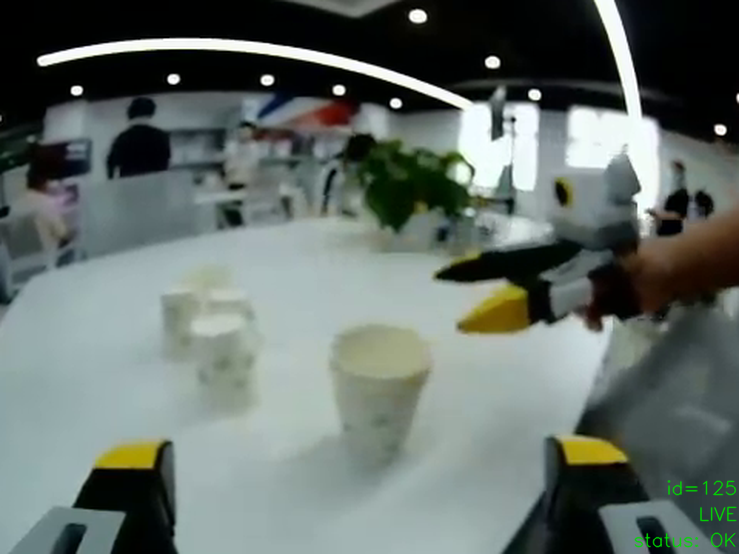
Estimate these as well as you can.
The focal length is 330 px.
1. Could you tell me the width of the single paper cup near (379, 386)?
0.061 m
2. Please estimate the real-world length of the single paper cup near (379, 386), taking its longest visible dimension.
0.089 m
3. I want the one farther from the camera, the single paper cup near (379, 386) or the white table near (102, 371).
The white table
